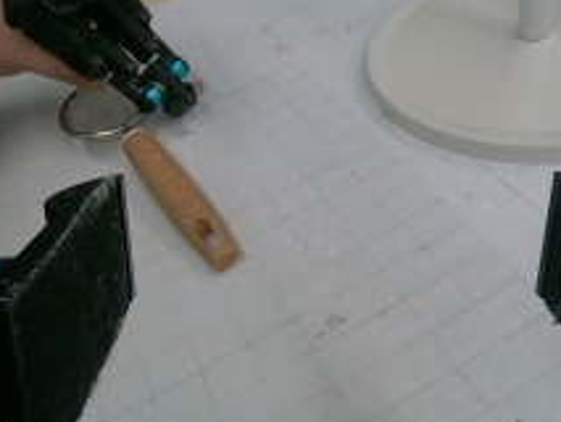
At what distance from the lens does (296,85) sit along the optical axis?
39.4cm

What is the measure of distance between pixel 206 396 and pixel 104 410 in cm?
4.9

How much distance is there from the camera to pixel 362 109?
358 mm

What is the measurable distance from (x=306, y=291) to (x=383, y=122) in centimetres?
12.5

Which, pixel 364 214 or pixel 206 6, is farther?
pixel 206 6

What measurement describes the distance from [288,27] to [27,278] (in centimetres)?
41.9

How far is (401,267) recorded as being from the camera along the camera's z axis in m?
0.27

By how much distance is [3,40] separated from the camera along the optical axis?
367 mm

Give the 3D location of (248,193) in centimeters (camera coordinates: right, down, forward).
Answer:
(-1.8, -1.0, 33.1)

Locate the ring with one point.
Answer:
[93, 117]

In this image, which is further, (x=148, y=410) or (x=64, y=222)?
(x=148, y=410)

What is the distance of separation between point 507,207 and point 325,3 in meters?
0.26

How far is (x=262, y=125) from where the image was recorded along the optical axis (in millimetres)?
373

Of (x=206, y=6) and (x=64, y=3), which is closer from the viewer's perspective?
(x=64, y=3)

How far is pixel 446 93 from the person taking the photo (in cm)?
33.1

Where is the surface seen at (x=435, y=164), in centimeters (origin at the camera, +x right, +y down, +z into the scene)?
(8.4, -2.5, 31.0)

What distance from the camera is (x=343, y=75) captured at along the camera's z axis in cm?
38.8

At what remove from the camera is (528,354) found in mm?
227
